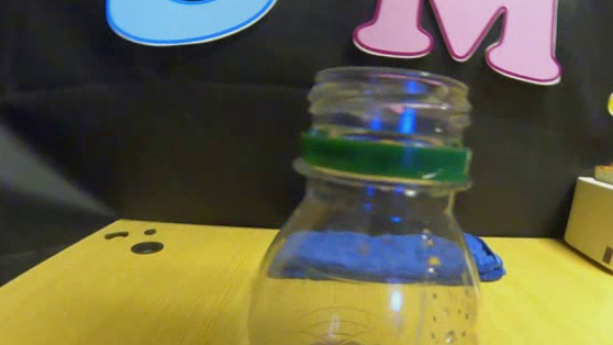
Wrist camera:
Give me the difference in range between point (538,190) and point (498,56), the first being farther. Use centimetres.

8.5 cm

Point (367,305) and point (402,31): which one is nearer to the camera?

point (367,305)

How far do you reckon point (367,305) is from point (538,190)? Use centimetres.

59.8 cm

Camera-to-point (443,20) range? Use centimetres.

42.4 cm

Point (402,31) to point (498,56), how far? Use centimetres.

14.8 cm

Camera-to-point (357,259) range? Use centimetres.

7.2 cm

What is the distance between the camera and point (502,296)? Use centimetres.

35.1 cm

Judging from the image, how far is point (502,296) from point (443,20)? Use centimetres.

42.4 cm

